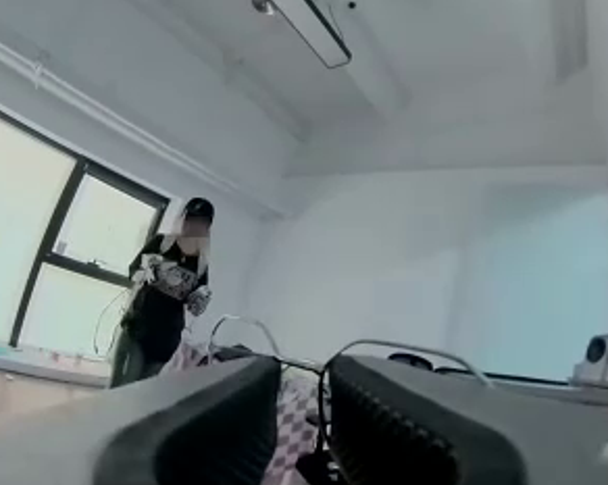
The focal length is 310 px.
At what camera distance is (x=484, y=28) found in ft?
6.17

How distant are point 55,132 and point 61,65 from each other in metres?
0.54

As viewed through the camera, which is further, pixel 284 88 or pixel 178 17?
pixel 284 88

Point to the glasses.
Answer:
[413,352]

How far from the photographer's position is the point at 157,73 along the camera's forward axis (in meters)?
2.44

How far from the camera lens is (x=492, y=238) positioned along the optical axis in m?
2.22

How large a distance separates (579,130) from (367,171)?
1.96m

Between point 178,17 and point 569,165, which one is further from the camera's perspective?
point 178,17

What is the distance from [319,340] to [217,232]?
149.4cm

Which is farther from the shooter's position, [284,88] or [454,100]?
[284,88]

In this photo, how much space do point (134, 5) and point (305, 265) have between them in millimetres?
2932

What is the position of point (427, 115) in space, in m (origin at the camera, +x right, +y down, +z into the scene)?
(1.239, -1.252, 2.839)

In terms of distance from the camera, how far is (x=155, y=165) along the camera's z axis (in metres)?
2.75

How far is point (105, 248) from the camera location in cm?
264.9

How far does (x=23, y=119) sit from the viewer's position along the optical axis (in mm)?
1846

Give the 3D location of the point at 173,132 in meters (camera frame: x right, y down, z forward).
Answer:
(-1.198, -0.996, 2.643)

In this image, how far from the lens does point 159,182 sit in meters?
2.80

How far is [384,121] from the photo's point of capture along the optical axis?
3.14m
